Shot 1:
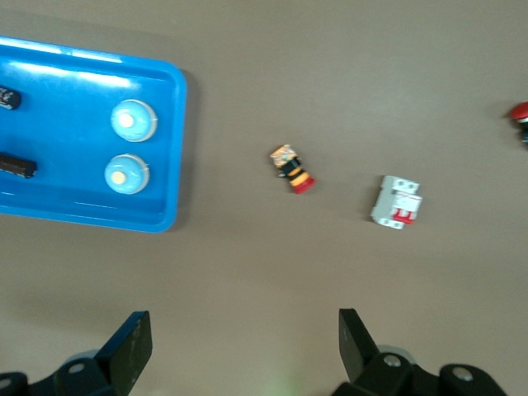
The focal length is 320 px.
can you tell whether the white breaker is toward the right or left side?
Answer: right
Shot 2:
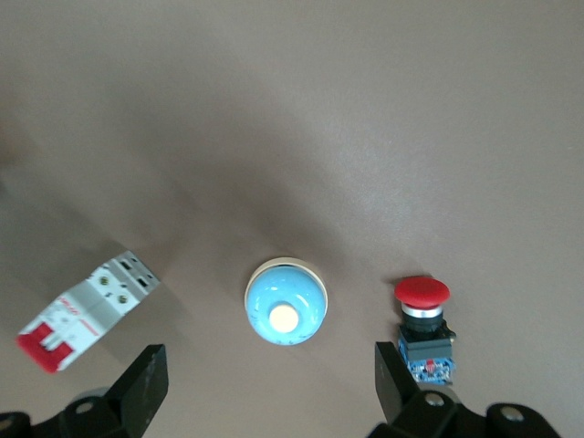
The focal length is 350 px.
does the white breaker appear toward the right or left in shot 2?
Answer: left
